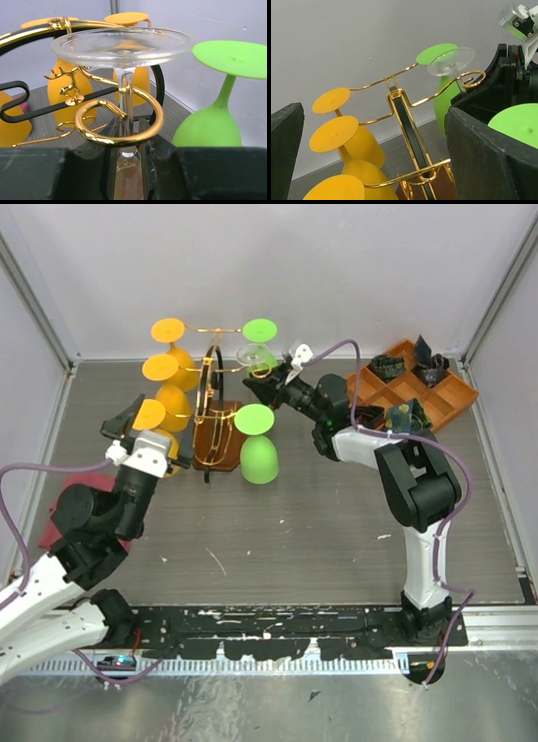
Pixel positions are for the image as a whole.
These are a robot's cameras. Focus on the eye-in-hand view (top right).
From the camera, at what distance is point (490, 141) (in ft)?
0.319

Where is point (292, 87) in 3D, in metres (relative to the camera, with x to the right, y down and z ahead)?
(-0.272, -0.030, 0.655)

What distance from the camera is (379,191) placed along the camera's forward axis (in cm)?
42.7

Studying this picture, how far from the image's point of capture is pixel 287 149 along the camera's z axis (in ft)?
0.395

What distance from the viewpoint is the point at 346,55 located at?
0.660 meters

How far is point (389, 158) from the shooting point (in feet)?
2.343

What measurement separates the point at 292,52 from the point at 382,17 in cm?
22.7

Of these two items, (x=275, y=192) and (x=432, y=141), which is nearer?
(x=275, y=192)

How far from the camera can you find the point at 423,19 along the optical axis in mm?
679

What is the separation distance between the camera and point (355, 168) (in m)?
0.413

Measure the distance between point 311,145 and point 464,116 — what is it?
0.306m

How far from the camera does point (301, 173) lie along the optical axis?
760 mm

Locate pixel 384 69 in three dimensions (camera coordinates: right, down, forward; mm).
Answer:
(-52, -79, 706)

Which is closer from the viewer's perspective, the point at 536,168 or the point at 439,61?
the point at 536,168

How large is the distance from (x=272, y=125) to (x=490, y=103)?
1.114 feet

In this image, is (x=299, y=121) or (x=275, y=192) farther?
(x=299, y=121)

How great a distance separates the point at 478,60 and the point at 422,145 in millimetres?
519
